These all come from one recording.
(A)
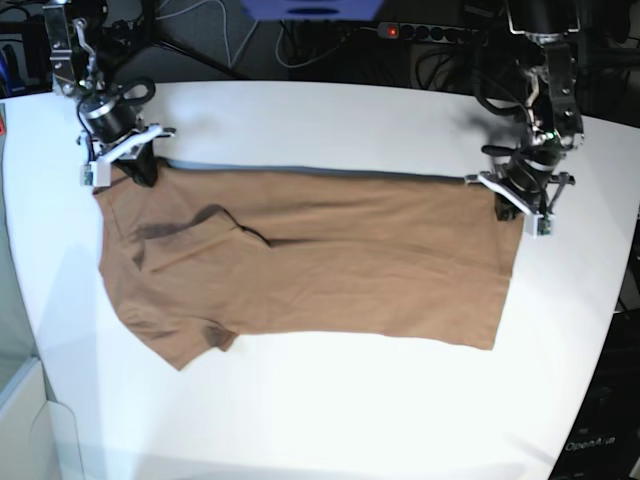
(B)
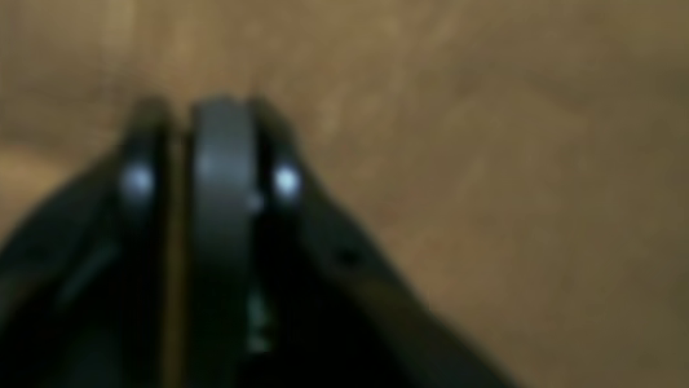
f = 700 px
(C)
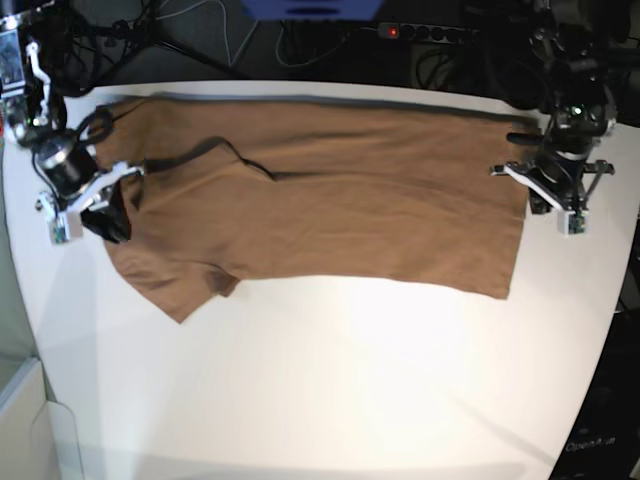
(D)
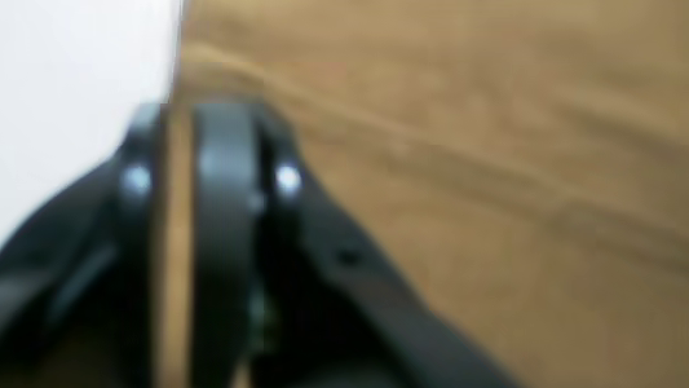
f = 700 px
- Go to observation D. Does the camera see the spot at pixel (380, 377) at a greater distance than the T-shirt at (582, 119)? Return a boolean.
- False
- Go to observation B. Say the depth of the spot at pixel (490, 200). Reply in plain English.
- The spot at pixel (490, 200) appears at a camera distance of 150 millimeters.
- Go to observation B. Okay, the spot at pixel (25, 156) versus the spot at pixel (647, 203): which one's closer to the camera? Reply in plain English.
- The nearer to the camera, of the spot at pixel (25, 156) and the spot at pixel (647, 203), is the spot at pixel (25, 156).
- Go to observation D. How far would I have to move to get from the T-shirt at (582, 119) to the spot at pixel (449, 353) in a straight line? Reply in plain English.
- From the T-shirt at (582, 119) to the spot at pixel (449, 353) it is 133 millimeters.
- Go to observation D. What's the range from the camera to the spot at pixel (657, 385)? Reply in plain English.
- The camera is separated from the spot at pixel (657, 385) by 186 millimeters.
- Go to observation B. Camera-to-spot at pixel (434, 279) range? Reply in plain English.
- Measured from the camera, the spot at pixel (434, 279) is 148 millimeters away.
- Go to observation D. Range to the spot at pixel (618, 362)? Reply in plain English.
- The camera is separated from the spot at pixel (618, 362) by 186 millimeters.
